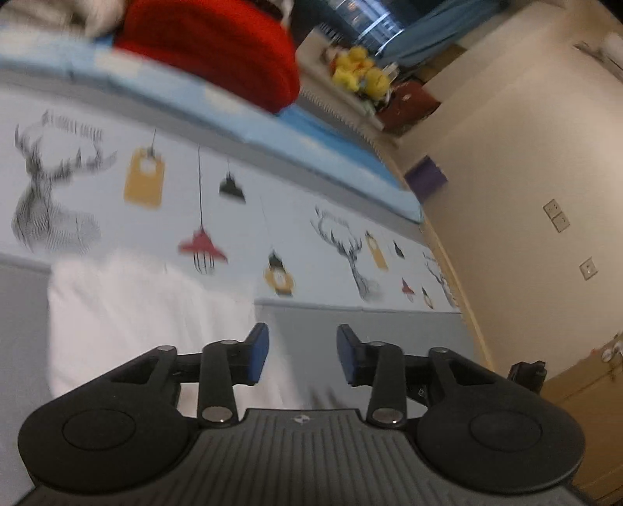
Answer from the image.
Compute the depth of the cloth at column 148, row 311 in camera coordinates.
The depth is 27.7 centimeters.
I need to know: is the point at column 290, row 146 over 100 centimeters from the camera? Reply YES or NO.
NO.
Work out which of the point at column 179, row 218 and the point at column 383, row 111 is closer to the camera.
The point at column 179, row 218.
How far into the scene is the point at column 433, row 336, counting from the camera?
73.5 centimeters.
